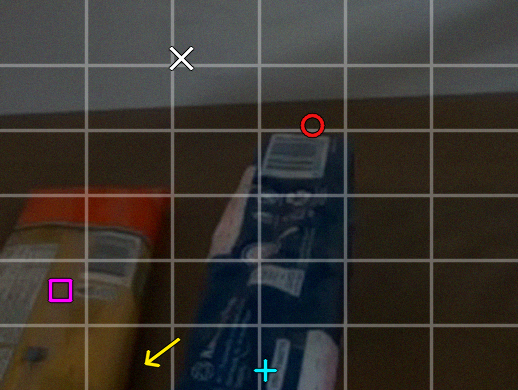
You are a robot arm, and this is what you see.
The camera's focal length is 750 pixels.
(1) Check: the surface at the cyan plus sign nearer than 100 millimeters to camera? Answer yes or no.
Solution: No
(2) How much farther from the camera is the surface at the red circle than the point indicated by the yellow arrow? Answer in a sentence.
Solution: Measured from the camera, the surface at the red circle sits behind the point indicated by the yellow arrow by 228 millimeters.
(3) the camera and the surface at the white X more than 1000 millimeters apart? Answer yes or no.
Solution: No
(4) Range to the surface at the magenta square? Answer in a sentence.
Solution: The distance from the camera to the surface at the magenta square is 368 millimeters.
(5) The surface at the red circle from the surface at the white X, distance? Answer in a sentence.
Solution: Between the surface at the red circle and the surface at the white X, the distance is 122 millimeters.
